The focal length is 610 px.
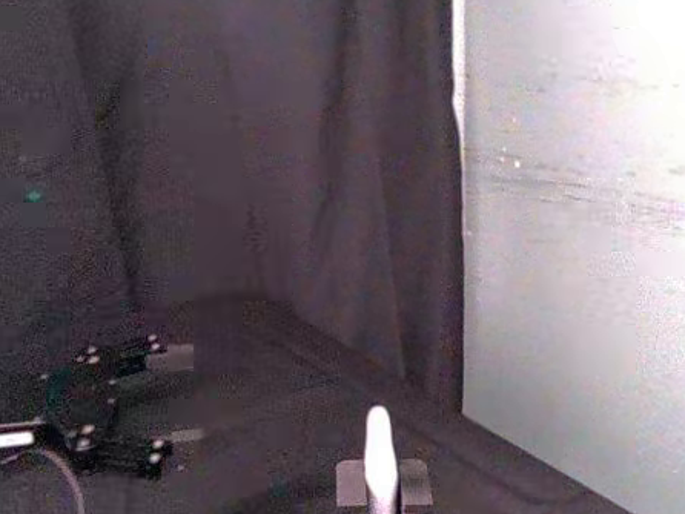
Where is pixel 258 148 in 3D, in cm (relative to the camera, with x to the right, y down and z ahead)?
(-11.9, -15.5, 85.8)

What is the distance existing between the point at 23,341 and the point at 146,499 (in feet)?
1.369

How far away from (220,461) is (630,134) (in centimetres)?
55.9

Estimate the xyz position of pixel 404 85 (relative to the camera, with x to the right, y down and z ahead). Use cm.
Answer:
(8.8, -24.3, 85.4)

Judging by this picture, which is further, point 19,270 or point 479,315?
point 479,315

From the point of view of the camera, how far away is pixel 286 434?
54.3cm

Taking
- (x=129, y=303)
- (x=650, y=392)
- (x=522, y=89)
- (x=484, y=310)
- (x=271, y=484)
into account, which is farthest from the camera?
(x=484, y=310)

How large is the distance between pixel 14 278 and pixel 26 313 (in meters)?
0.051

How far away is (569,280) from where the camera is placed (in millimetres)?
794

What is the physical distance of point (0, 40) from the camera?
2.257ft

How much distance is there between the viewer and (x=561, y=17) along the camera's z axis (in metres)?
0.722

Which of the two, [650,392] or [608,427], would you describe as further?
[608,427]

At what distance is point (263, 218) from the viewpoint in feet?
2.935

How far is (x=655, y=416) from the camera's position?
732 millimetres

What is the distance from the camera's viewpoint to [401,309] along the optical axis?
955mm

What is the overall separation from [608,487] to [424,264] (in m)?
0.394

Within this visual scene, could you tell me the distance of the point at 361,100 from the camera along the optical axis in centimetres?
86.3

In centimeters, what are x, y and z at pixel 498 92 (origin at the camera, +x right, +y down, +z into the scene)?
(21.3, -22.4, 82.3)

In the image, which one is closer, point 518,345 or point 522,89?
point 522,89

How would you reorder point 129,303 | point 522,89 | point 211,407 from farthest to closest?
1. point 129,303
2. point 522,89
3. point 211,407

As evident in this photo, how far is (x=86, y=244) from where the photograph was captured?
0.804 m

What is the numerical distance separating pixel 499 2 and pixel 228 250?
1.669 feet

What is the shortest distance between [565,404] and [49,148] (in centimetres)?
76.2
